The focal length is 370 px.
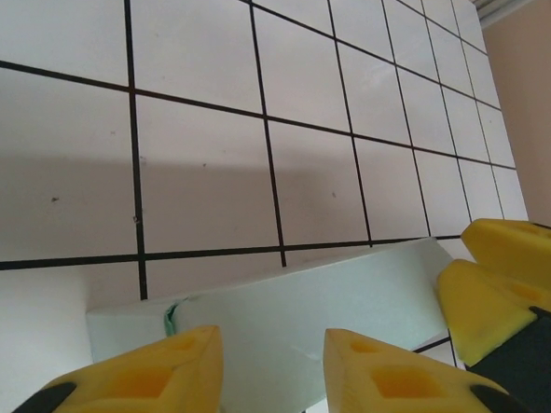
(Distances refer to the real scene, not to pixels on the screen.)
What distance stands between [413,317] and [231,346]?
8.5 centimetres

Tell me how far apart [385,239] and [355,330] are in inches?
8.47

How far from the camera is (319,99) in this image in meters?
0.33

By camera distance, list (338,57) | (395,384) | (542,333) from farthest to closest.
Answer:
(338,57), (542,333), (395,384)

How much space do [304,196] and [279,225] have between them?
36 millimetres

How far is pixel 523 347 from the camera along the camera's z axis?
0.13 meters

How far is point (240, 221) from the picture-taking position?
0.807 feet

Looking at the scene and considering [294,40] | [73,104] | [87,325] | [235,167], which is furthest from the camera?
[294,40]

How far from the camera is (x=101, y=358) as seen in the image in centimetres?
16.1

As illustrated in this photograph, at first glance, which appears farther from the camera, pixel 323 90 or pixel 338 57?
pixel 338 57

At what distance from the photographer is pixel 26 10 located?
19.3 centimetres

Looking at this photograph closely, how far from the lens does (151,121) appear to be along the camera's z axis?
0.22m

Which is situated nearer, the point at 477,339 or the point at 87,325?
the point at 477,339

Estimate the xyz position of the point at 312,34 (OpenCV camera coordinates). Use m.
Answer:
(0.034, -0.158, 0.341)

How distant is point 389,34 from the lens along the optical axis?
431 millimetres

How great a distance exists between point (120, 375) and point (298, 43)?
31.6 cm

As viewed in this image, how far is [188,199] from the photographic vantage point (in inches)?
8.92

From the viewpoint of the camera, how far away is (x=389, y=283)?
6.16 inches

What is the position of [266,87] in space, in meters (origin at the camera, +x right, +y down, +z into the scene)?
(-0.007, -0.093, 0.289)

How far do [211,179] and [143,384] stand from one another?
6.97 inches

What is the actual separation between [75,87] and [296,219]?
16.6 centimetres

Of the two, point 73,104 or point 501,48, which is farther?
point 501,48

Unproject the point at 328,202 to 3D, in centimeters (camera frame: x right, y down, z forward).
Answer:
(4.3, -0.3, 30.3)
